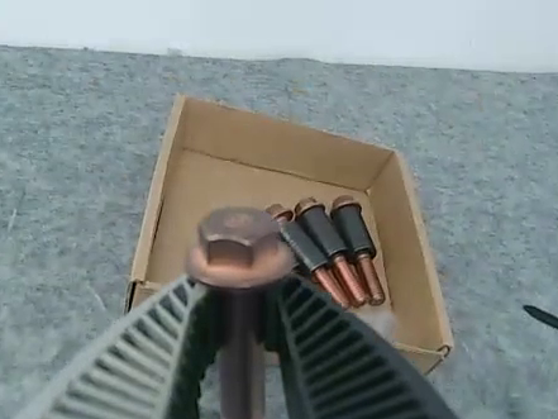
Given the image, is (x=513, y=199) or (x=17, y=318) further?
(x=513, y=199)

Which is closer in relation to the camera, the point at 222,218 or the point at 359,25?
the point at 222,218

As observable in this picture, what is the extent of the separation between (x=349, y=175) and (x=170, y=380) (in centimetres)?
29.2

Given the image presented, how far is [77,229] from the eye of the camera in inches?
10.78

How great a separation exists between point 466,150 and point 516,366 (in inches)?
7.96

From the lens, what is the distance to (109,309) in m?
0.250

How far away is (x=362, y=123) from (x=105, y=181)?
0.224 meters

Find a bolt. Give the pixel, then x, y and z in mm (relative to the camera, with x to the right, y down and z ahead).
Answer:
(242, 260), at (-7, 10, 113)

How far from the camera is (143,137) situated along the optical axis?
0.329 meters

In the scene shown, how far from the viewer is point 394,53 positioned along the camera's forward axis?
1.691 feet

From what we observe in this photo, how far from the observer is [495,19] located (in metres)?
0.533

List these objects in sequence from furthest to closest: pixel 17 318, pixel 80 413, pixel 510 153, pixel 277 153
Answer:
1. pixel 510 153
2. pixel 277 153
3. pixel 17 318
4. pixel 80 413

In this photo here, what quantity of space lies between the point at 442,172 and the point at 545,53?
10.23 inches

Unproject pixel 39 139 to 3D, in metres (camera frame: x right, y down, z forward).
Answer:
(-0.127, -0.037, 0.307)

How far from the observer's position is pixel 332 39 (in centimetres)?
47.8

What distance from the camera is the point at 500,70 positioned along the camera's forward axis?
0.586 metres

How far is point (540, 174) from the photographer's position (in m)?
0.466

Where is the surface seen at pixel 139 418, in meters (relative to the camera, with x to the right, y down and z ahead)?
(-0.020, 0.030, 0.083)
